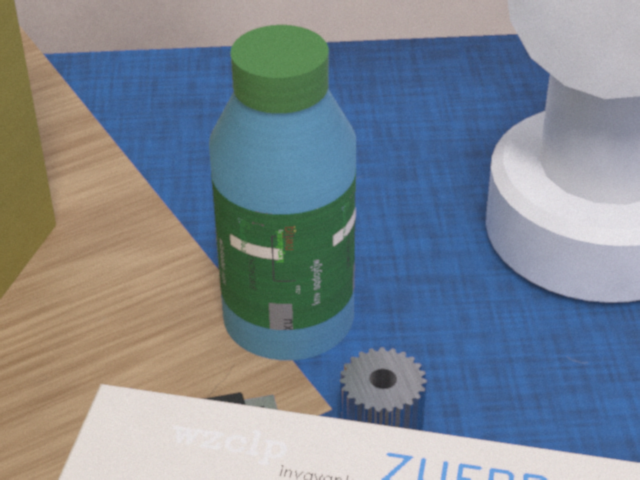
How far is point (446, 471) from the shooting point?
340 millimetres

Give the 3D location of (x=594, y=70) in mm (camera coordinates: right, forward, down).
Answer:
(88, 414, -54)

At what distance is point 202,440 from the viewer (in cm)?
34.9

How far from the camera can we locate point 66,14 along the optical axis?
853 millimetres

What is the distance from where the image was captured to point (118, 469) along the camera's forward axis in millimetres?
341

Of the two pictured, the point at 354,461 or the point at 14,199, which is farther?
the point at 14,199

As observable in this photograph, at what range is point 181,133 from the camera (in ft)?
1.81

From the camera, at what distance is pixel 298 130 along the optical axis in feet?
1.30

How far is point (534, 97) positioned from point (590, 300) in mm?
134

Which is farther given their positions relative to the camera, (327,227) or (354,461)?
(327,227)

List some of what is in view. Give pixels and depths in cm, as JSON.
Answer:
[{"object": "bottle", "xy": [284, 198], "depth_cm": 40.2}]

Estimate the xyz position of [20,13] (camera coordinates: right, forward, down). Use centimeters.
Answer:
(-19.7, 85.0, -14.9)

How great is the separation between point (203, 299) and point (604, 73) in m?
0.17

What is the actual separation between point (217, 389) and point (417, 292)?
0.281 feet

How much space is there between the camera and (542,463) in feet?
1.12

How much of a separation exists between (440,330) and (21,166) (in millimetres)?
163

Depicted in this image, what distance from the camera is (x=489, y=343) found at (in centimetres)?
45.6

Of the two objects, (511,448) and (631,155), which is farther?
(631,155)
